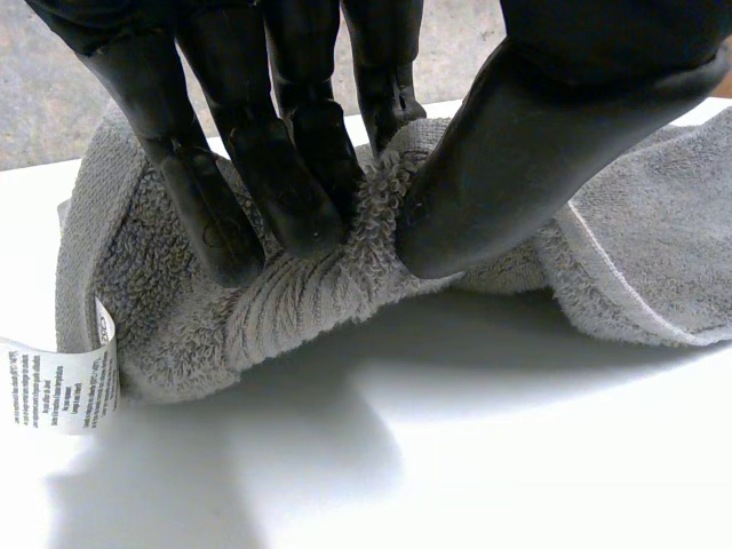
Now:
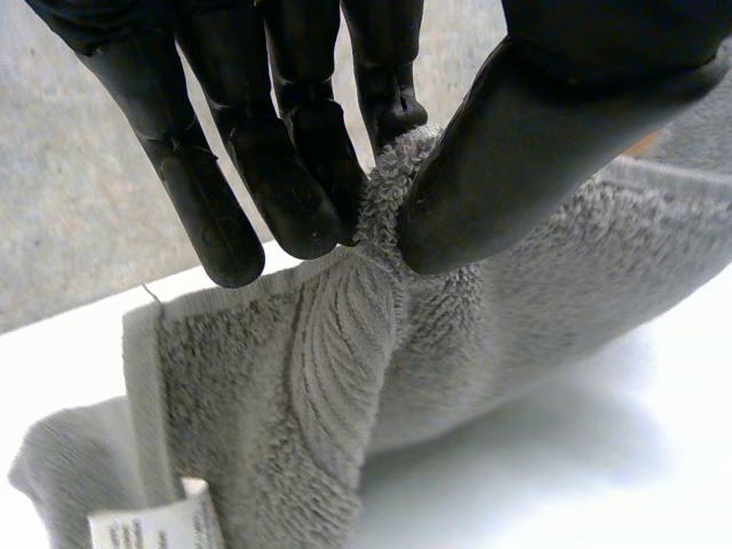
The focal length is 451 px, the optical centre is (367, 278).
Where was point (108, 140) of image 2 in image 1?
out of view
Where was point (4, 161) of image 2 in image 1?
out of view
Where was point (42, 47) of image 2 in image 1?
out of view
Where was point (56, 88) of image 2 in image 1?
out of view
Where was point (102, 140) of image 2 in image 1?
out of view
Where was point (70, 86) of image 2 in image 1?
out of view
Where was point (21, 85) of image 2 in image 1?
out of view
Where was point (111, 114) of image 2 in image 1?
out of view
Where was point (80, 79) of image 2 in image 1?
out of view
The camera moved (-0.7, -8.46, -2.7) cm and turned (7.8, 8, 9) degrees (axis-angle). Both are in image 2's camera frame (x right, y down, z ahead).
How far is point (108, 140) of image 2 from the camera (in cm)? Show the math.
In image 1: out of view, so can't triangulate
Depth by eye ≈ 60.1 cm
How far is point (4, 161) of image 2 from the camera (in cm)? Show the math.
In image 1: out of view, so can't triangulate
Depth by eye ≈ 53.5 cm
